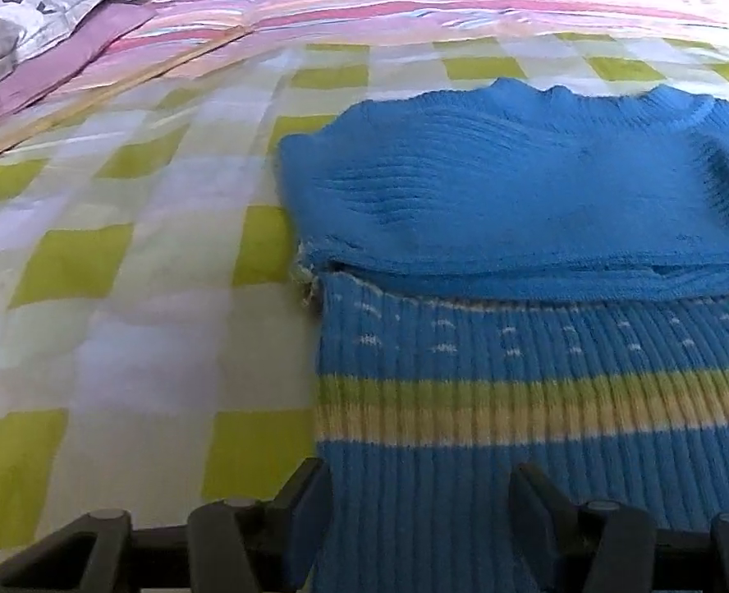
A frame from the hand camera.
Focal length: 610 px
### Which is closer to the camera if you compare the blue knit sweater at (620, 288) and the pink striped quilt at (497, 1)? Tell me briefly.
Going with the blue knit sweater.

### Depth comparison between the spot at pixel (278, 302) and the spot at pixel (375, 372): which is farther? Tell me briefly.
The more distant is the spot at pixel (278, 302).

### What's the camera's distance to the spot at pixel (31, 89)? Use centimeters. A rough figure will do. Tell me briefly.
Roughly 52 cm.

### If I'm looking through this camera, how far away is the spot at pixel (365, 428)? Use centimeters. A rough figure will do. Tell me briefly.
I'd estimate 18 cm.

### Give the depth of the spot at pixel (140, 501) relative to the camera. Use centimeters. A rough figure will do. Tell me briefly.
The depth is 17 cm.

